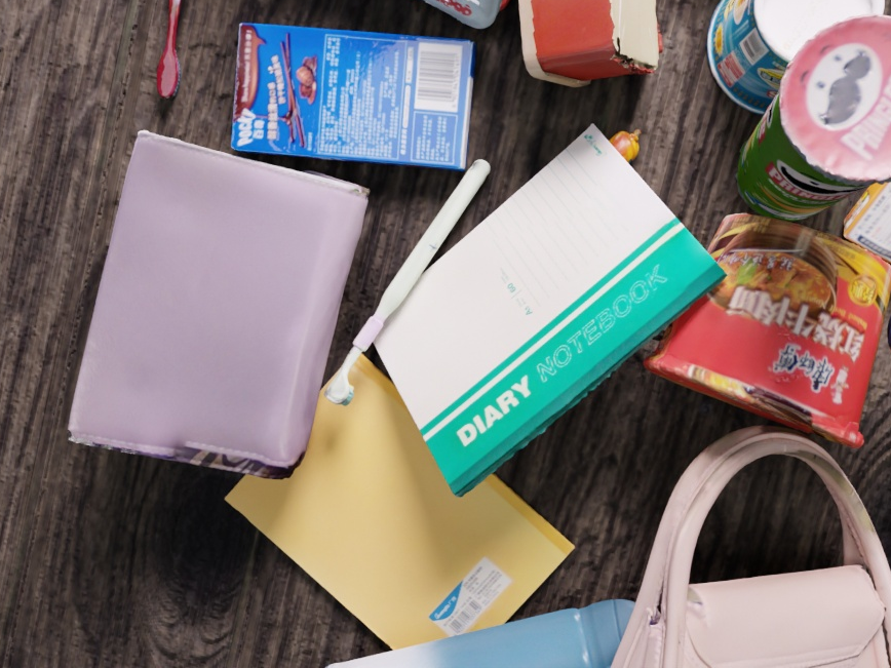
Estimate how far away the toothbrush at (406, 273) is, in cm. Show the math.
Opposite edges: (481, 158), (332, 403)
Physical span across the view ≈ 19.0 cm
Apparent span = √((481 - 332)² + (403 - 158)²) = 287 px
Focal length ≈ 940 px
Depth = focal length · physical span / apparent span = 940 · 19.0 / 287 = 62.2 cm
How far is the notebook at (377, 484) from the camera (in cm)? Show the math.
Opposite edges: (319, 394), (535, 590)
Physical span across the view ≈ 20.5 cm
Apparent span = √((535 - 319)² + (590 - 394)²) = 292 px
Depth = focal length · physical span / apparent span = 940 · 20.5 / 292 = 66.0 cm
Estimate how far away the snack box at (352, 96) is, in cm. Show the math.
Opposite edges: (233, 87), (471, 105)
Physical span across the view ≈ 15.9 cm
Apparent span = √((471 - 233)² + (105 - 87)²) = 239 px
Depth = focal length · physical span / apparent span = 940 · 15.9 / 239 = 62.5 cm
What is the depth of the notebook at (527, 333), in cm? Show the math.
Opposite edges: (412, 418), (663, 202)
Physical span across the view ≈ 20.9 cm
Apparent span = √((663 - 412)² + (418 - 202)²) = 331 px
Depth = focal length · physical span / apparent span = 940 · 20.9 / 331 = 59.4 cm
